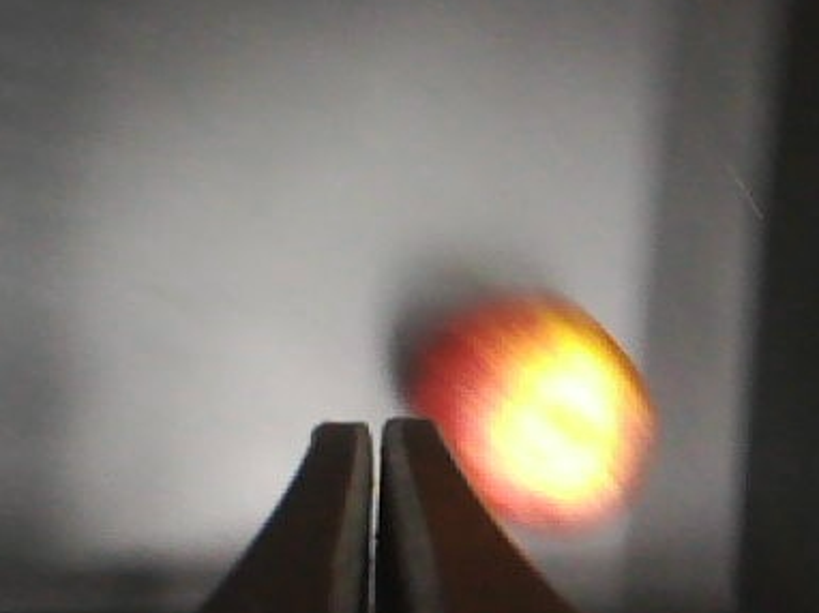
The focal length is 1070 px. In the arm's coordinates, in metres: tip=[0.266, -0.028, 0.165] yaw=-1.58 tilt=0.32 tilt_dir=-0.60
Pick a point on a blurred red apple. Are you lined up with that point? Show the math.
Blurred red apple: at (530, 408)
Where the gripper would land: (224, 249)
Error right in the image ≈ 0.084 m
Error up in the image ≈ -0.038 m
Image right, in the arm's axes = (cos(yaw), sin(yaw)) = (cos(-1.58), sin(-1.58)) = (-0.009, -1.000)
Image up, in the arm's axes = (-sin(yaw), cos(yaw)) = (1.000, -0.009)
Move = error right × image right + error up × image up = 0.084 × (-0.009, -1.000) + (-0.038) × (1.000, -0.009) = (-0.039, -0.084) m
New position = tip + move = (0.266, -0.028) + (-0.039, -0.084) = (0.227, -0.112) m
Distance to move = √((-0.039)² + (-0.084)²) = 0.093 m
Lined up (within 0.02 m)? 0.093 ≥ 0.02, so no
